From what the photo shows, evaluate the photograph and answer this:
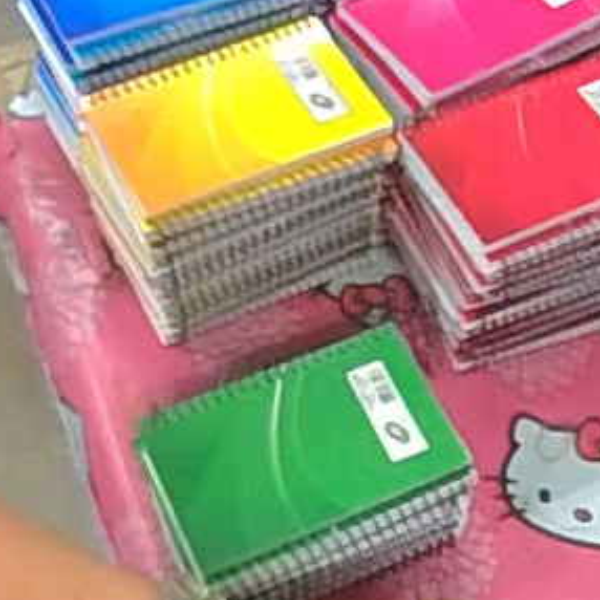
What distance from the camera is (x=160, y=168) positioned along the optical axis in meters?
0.55

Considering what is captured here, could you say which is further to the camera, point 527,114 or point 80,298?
point 80,298

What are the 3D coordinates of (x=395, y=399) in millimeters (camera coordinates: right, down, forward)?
(45, 47, 545)

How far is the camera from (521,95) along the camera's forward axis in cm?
59.0

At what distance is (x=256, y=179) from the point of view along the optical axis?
0.56 metres

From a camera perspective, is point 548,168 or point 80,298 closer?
point 548,168

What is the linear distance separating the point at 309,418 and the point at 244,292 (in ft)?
0.33

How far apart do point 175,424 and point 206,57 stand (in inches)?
7.56

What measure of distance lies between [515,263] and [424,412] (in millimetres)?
82

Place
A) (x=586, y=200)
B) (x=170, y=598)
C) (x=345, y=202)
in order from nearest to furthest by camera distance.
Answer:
1. (x=170, y=598)
2. (x=586, y=200)
3. (x=345, y=202)

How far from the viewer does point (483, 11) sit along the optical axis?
0.62 m

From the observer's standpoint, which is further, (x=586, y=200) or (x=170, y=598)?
(x=586, y=200)

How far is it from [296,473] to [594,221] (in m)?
0.18

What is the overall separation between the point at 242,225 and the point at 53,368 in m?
0.16

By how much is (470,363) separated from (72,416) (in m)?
0.22

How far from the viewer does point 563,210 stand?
54.3 centimetres

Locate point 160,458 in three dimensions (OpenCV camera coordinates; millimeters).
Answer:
(-63, 72, 536)

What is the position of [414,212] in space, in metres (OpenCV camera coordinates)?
(0.059, -0.044, 0.593)

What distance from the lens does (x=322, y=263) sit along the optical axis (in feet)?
2.12

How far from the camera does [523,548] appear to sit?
22.62 inches

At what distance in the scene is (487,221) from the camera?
54.0cm

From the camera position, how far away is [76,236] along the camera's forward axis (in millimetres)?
674

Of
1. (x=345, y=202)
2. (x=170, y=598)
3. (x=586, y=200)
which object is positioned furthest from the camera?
(x=345, y=202)
